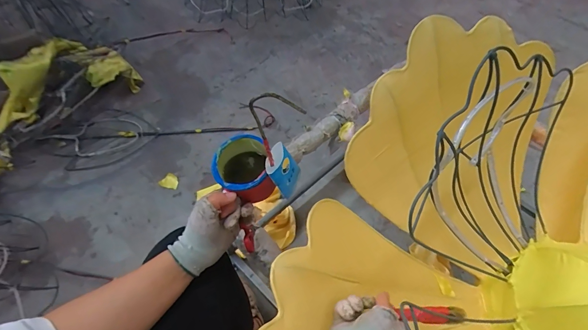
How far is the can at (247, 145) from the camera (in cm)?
50.3
